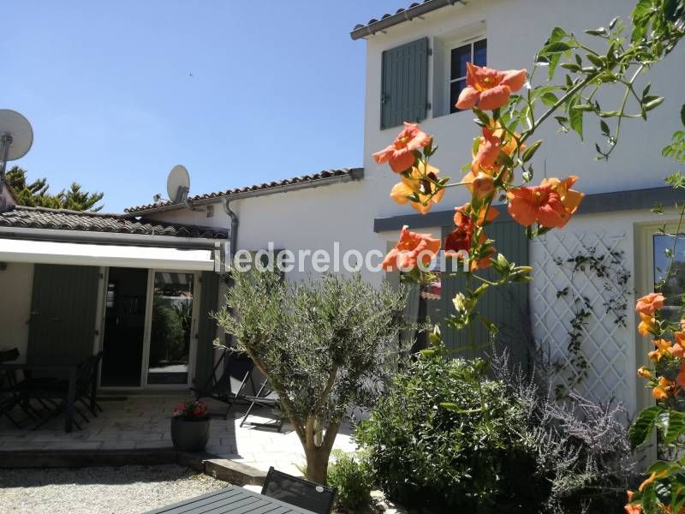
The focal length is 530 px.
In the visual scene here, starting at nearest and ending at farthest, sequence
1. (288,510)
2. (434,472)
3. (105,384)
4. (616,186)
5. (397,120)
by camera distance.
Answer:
1. (288,510)
2. (434,472)
3. (616,186)
4. (397,120)
5. (105,384)

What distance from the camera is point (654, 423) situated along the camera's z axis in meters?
2.05

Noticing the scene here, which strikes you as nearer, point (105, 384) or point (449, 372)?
point (449, 372)

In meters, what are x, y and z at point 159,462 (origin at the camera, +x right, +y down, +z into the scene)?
(-3.34, 3.75, 9.73)

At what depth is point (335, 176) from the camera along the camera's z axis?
12477 millimetres

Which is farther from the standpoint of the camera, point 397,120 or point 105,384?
point 105,384

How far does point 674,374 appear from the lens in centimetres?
676

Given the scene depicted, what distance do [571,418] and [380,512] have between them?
2.98m

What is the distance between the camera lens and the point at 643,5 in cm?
222

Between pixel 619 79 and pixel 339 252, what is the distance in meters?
10.7

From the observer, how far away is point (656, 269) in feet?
26.5

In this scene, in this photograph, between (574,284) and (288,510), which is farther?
(574,284)

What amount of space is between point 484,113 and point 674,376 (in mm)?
6507

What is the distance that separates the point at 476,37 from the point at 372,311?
7015 millimetres

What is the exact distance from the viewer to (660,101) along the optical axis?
2156mm

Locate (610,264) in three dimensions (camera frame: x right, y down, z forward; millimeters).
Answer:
(4171, 113, 8281)

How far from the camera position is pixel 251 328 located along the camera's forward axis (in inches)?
289

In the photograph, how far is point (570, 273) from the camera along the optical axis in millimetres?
8719

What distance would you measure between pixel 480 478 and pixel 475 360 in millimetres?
5986

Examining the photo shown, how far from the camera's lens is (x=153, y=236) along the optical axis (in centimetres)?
1580

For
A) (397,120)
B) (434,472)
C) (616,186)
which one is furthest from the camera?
(397,120)

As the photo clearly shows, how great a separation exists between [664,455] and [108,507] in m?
8.14

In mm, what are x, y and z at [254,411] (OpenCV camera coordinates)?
(-2264, 3987, 13750)
